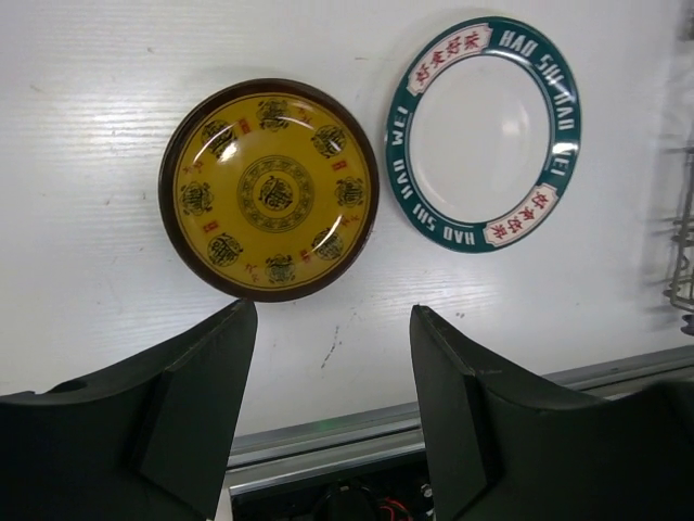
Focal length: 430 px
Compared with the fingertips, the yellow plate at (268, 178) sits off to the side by 2 in to the left.
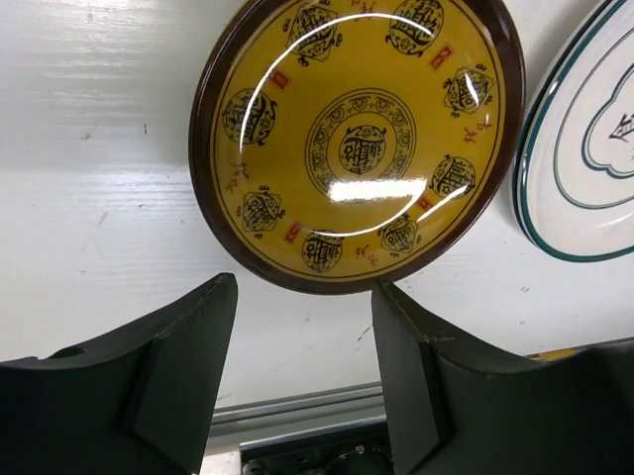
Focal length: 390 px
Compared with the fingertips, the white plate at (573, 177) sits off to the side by 6 in to the right.
